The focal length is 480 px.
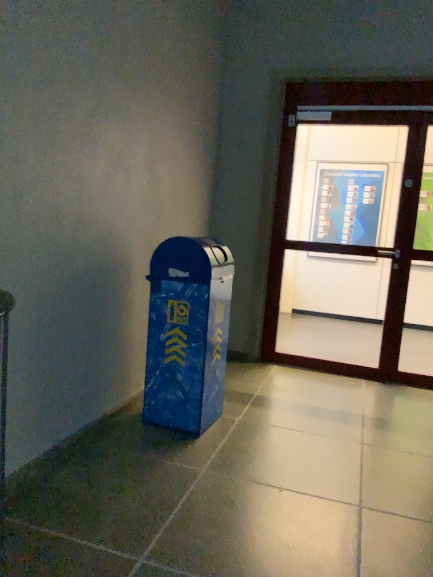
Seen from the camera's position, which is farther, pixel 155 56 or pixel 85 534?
pixel 155 56

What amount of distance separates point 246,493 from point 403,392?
198cm

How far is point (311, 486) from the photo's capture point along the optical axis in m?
2.20

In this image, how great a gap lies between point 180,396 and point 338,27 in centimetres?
312

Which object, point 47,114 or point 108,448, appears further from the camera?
point 108,448

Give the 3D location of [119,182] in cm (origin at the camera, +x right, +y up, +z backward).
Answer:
(-52, 54, -263)

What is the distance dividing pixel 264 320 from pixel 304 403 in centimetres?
108

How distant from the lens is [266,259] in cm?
414

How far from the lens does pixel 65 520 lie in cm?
182

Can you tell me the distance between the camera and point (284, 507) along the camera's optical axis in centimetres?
202

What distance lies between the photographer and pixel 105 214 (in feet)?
8.32

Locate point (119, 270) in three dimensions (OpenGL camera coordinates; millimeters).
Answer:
(-547, 67, -2746)

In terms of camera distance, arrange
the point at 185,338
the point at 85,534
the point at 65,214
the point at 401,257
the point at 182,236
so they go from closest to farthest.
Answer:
the point at 85,534, the point at 65,214, the point at 185,338, the point at 182,236, the point at 401,257

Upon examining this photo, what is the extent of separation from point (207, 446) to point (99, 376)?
2.29 feet

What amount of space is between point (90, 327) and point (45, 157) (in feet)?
2.97

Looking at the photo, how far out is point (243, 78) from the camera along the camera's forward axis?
4.09 m

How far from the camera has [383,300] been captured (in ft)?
13.0

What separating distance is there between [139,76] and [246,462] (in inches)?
84.8

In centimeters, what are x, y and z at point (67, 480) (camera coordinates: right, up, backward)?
(-64, -86, -209)

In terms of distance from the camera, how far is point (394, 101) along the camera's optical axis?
148 inches

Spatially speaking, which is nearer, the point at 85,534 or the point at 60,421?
the point at 85,534

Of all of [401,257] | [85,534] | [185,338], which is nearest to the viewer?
[85,534]

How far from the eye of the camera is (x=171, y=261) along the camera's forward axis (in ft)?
8.63
